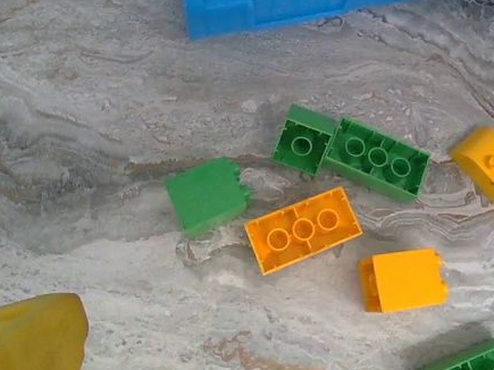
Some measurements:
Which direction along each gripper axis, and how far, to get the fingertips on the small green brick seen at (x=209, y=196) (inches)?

left 2.1, down 2.4 and forward 5.8

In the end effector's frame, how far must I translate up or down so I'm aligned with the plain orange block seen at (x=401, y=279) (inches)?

down 4.1

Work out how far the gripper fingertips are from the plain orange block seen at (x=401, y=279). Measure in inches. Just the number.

6.8

